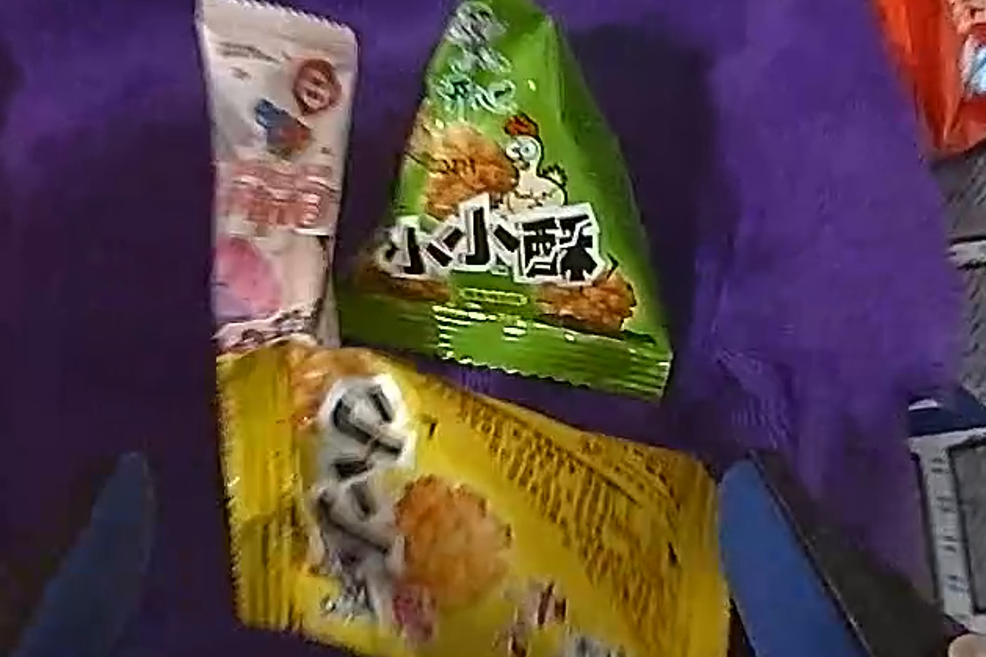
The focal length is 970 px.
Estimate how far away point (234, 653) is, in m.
0.17
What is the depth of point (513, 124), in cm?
17.5
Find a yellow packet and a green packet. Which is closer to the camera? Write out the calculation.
Yellow packet: at (535, 569), depth ≈ 12.7 cm
Green packet: at (508, 251), depth ≈ 18.1 cm
Depths: 12.7 < 18.1
Answer: yellow packet
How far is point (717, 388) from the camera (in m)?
0.18
